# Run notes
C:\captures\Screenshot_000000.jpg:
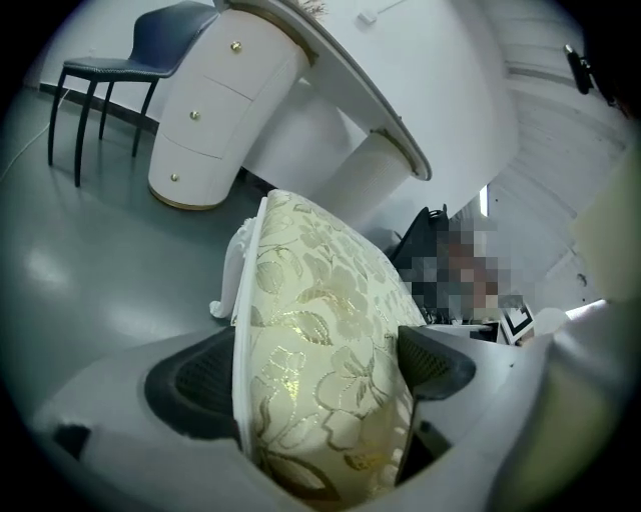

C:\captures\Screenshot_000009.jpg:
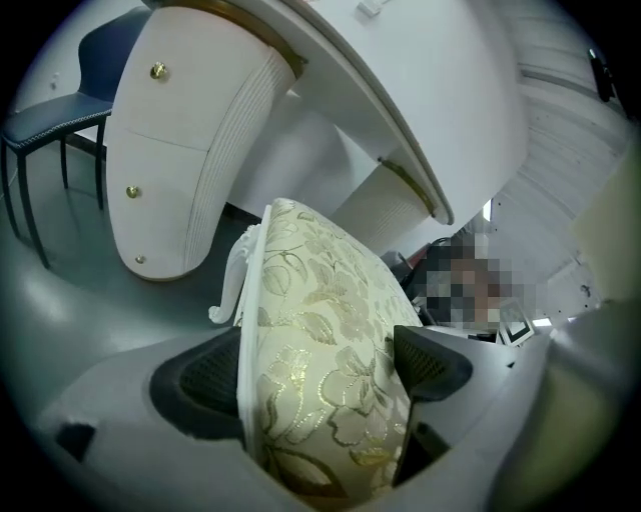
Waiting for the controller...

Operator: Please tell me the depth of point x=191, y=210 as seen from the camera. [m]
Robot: 0.297
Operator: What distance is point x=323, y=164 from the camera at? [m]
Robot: 0.710
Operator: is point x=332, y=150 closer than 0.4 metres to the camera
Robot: no
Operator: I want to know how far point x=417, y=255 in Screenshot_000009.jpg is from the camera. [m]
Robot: 1.455
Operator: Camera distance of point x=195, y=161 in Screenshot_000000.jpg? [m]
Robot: 0.359
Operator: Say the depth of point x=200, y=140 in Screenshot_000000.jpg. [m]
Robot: 0.319
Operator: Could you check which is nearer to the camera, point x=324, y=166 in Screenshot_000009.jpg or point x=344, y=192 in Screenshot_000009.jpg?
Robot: point x=324, y=166 in Screenshot_000009.jpg
